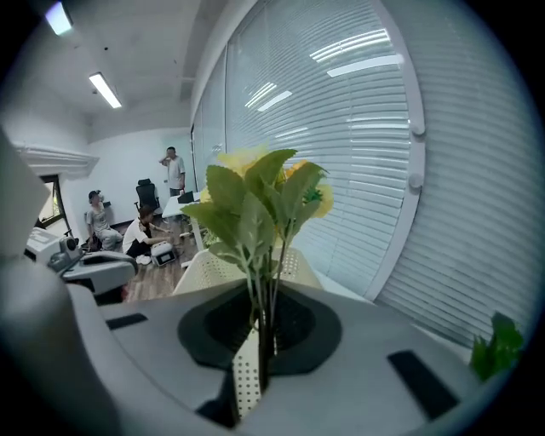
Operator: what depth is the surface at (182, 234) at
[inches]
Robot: 85.7 inches
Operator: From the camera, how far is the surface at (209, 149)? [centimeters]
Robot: 144.8 centimeters
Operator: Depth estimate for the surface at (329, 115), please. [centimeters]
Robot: 29.7 centimeters
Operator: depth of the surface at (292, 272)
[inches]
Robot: 12.5 inches
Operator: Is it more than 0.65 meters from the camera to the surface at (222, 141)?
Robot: Yes
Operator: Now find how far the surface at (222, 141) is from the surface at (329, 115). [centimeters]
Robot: 97.9 centimeters
